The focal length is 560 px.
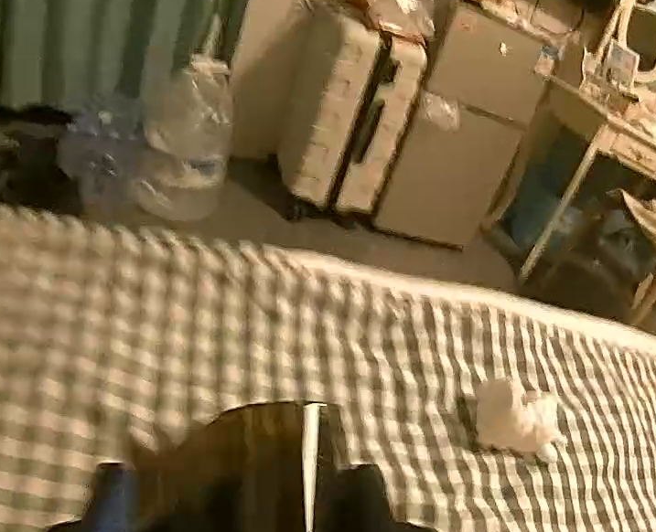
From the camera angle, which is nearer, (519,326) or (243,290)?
(243,290)

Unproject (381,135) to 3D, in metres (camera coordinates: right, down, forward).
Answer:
(0.168, -0.391, 1.661)

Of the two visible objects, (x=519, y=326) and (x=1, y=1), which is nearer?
(x=519, y=326)

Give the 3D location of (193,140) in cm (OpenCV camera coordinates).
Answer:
(-34.2, -33.4, 142.3)

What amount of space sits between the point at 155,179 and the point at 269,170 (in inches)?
22.87

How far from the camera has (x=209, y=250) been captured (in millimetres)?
377

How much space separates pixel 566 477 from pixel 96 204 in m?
1.371

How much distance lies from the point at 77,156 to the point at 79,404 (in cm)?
131.4

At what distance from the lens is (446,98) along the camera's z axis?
1632 millimetres

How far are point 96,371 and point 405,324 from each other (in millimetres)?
223

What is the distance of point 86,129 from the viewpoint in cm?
140.8

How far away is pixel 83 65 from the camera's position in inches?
69.72

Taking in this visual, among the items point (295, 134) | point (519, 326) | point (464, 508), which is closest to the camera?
point (464, 508)

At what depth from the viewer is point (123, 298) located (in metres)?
0.332

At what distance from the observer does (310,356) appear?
36.3 centimetres

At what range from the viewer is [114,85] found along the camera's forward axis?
1.848 meters

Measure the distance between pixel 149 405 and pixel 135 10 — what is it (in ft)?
5.896

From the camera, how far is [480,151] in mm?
1760

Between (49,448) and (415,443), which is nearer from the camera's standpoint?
(49,448)

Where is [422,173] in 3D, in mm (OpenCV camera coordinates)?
(302, -296, 1764)

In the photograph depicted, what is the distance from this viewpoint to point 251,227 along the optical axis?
5.405 feet

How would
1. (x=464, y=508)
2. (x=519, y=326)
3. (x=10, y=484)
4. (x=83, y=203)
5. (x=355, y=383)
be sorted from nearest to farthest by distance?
1. (x=10, y=484)
2. (x=464, y=508)
3. (x=355, y=383)
4. (x=519, y=326)
5. (x=83, y=203)

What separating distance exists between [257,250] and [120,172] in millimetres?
1198
